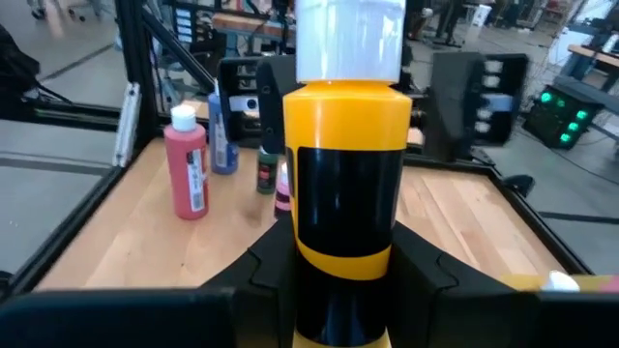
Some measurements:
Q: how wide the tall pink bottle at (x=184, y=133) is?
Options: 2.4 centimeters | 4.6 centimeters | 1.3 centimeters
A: 4.6 centimeters
